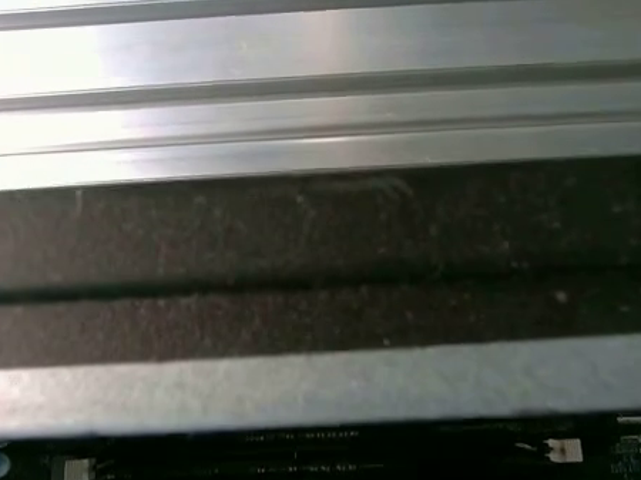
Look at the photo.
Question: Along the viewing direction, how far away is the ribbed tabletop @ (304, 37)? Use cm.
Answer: 23.6 cm.

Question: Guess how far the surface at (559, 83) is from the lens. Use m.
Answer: 0.234 m.

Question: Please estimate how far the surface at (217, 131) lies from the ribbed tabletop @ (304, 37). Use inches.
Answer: 2.1 in.

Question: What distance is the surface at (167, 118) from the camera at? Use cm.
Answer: 23.0 cm.

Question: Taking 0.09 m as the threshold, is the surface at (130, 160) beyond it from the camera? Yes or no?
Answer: Yes.

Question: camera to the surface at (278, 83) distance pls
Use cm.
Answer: 23.3 cm.

